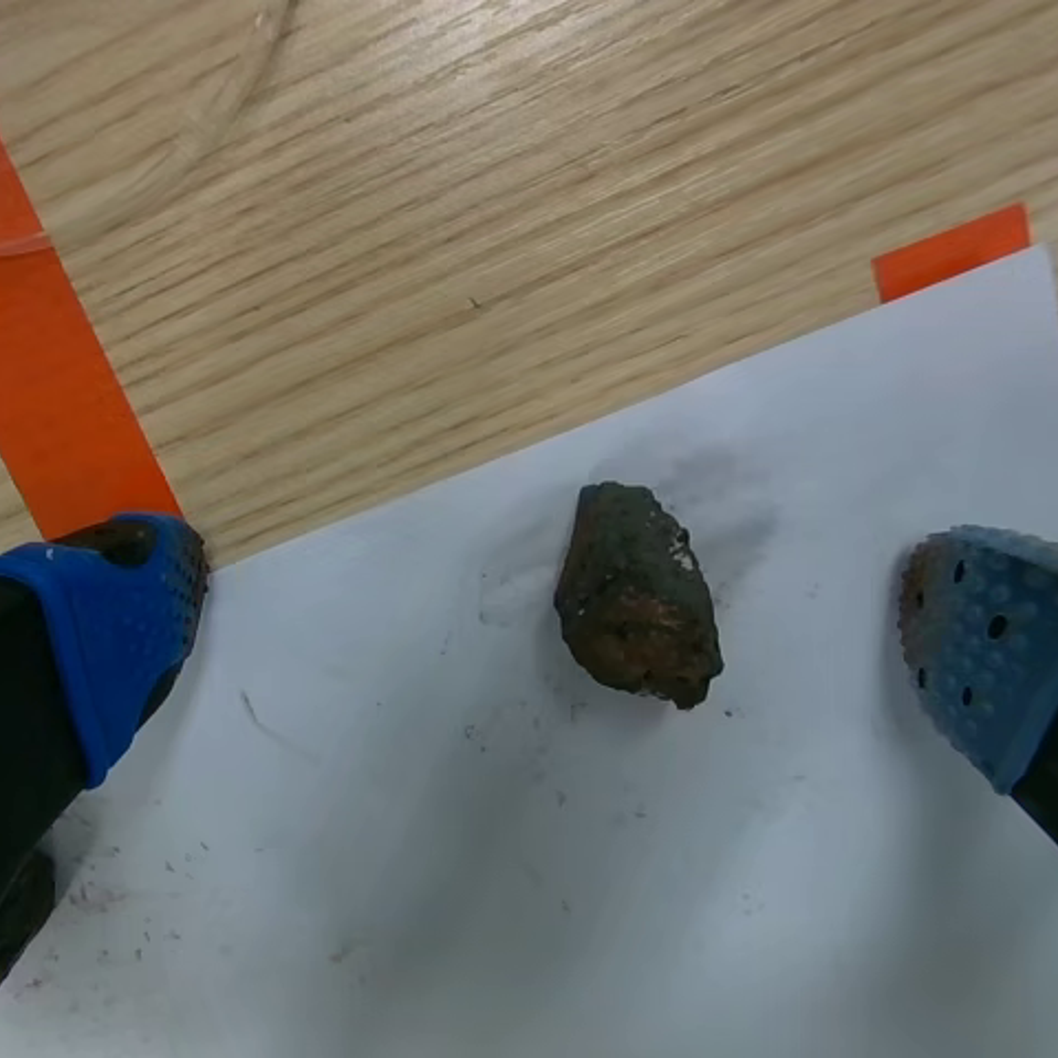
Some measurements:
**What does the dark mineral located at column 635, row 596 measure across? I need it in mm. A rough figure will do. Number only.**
18

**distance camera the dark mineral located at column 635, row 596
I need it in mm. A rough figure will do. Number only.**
104

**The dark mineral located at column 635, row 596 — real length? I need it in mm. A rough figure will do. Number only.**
28

